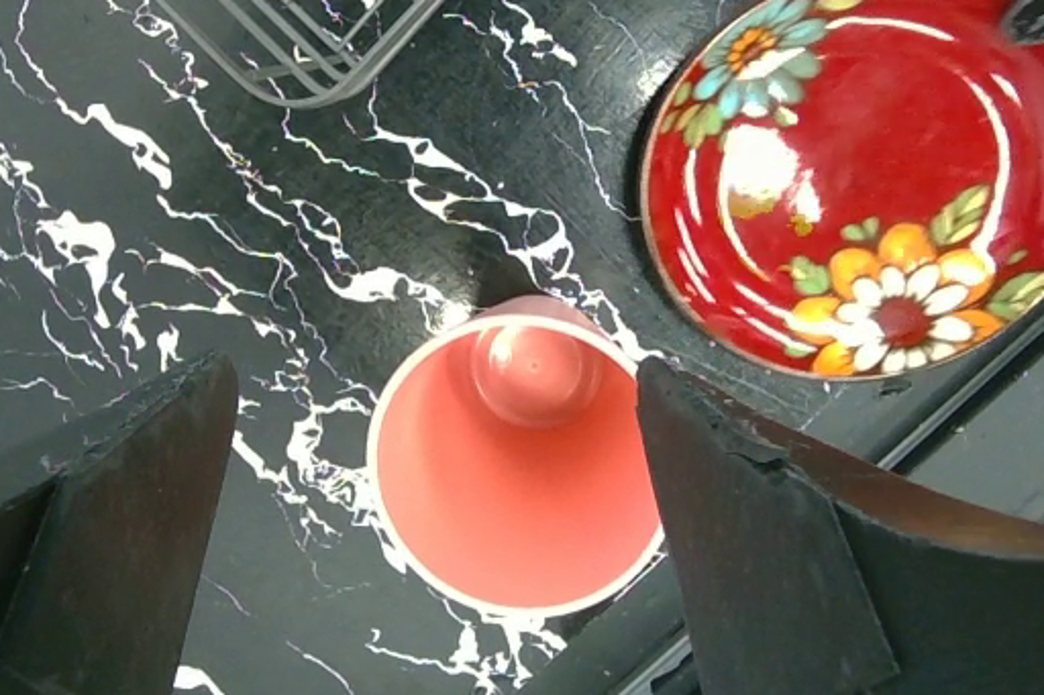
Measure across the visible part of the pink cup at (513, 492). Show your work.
Physical size ≈ 8.7 cm
Endpoints: (482, 313), (535, 617)
Apparent size = √((535 - 482)² + (617 - 313)²) = 309 px
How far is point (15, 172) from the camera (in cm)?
37.1
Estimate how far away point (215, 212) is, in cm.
35.9
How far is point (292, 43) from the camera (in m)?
0.346
